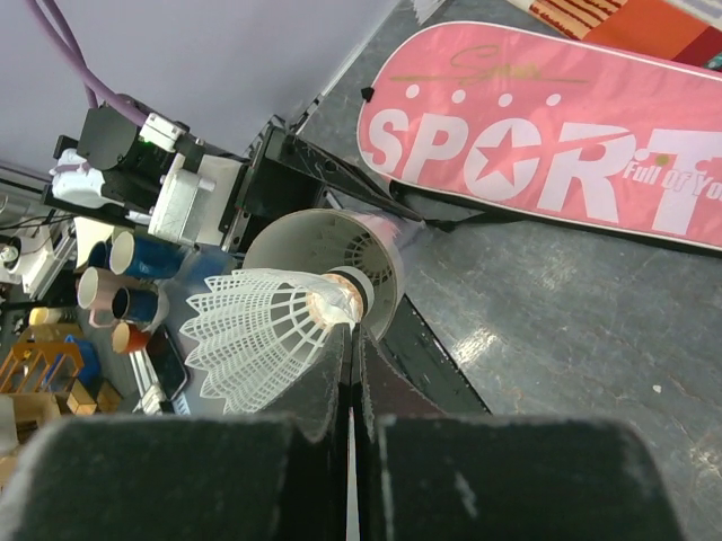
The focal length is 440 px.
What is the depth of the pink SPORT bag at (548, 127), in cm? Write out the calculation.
Real size ≈ 21.8 cm
Endpoints: (535, 218), (561, 39)
Size in the image = √((561 - 535)² + (218 - 39)²) = 181 px
Distance from the camera = focal length × real size / size in the image = 440 × 21.8 / 181 = 53.0 cm
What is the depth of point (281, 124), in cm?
82.6
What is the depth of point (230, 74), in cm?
72.3
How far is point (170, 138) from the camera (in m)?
0.25
